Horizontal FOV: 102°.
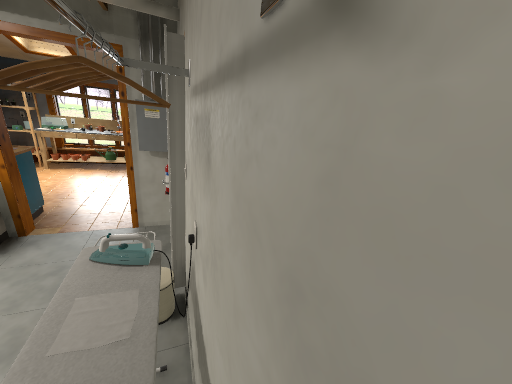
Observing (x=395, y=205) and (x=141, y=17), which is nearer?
(x=395, y=205)

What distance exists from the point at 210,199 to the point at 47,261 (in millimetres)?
2602

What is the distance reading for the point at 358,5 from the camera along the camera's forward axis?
120 mm

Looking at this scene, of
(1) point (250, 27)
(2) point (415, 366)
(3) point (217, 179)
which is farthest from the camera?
(3) point (217, 179)

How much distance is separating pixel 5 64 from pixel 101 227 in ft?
15.323

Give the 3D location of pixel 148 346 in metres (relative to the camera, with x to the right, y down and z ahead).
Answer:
(-0.349, 0.501, 0.681)

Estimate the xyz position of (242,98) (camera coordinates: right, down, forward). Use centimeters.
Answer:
(-2.0, -14.0, 31.3)

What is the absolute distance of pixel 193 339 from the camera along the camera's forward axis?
1.306 metres

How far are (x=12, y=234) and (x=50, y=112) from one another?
3.862 metres

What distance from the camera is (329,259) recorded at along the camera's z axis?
147mm

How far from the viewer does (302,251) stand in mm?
178

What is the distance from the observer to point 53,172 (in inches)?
176.83

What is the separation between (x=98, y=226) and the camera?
2803 millimetres

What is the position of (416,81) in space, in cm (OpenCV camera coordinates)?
(7.1, -4.9, 9.3)

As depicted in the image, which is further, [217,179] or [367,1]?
[217,179]

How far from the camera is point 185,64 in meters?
1.328

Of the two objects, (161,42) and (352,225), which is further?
(161,42)

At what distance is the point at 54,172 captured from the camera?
14.758 ft

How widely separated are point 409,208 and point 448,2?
3.26 inches

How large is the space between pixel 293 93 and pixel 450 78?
0.391 feet

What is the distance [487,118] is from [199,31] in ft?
2.850

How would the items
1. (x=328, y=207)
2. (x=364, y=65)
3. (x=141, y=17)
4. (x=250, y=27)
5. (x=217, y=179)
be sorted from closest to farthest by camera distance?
(x=364, y=65)
(x=328, y=207)
(x=250, y=27)
(x=217, y=179)
(x=141, y=17)

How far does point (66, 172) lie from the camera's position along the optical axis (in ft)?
15.022
